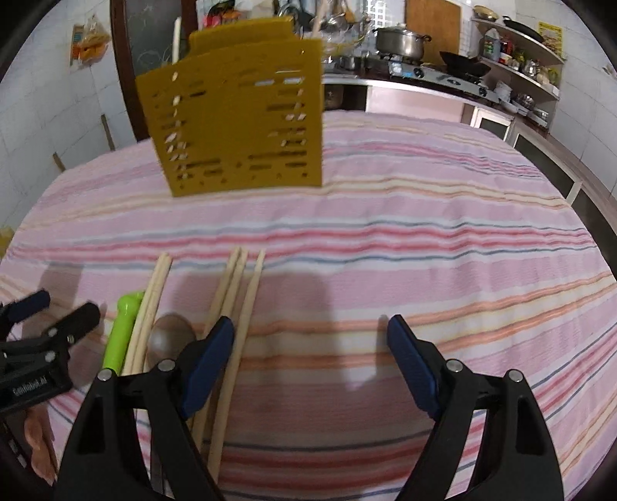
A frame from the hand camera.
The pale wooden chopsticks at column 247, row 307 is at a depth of 128 mm.
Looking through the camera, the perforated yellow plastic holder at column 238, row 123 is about 159 mm away.
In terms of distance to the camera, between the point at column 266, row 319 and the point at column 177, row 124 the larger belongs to the point at column 177, row 124.
